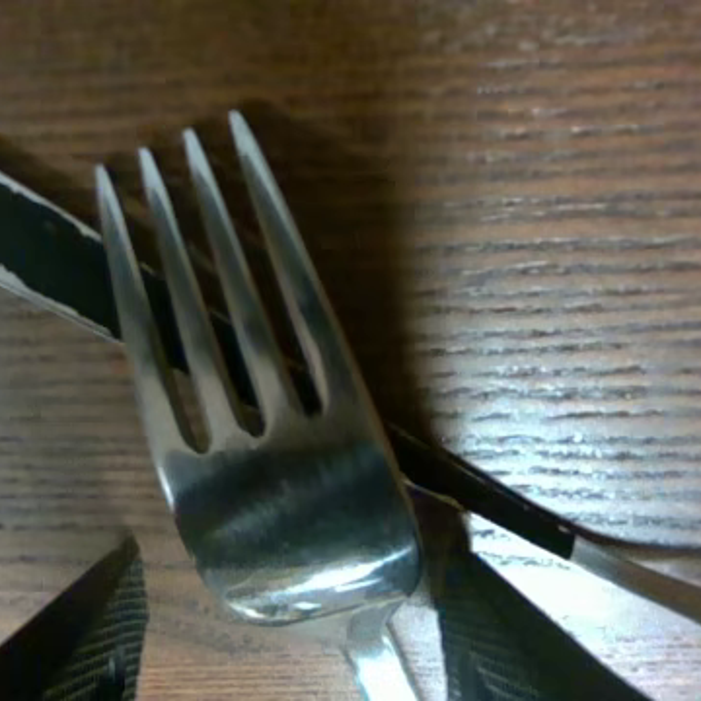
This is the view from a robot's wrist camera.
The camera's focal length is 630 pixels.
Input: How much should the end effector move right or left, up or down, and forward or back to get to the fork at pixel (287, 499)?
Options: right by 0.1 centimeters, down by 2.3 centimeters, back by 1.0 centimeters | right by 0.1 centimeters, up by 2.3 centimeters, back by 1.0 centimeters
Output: right by 0.1 centimeters, up by 2.3 centimeters, back by 1.0 centimeters
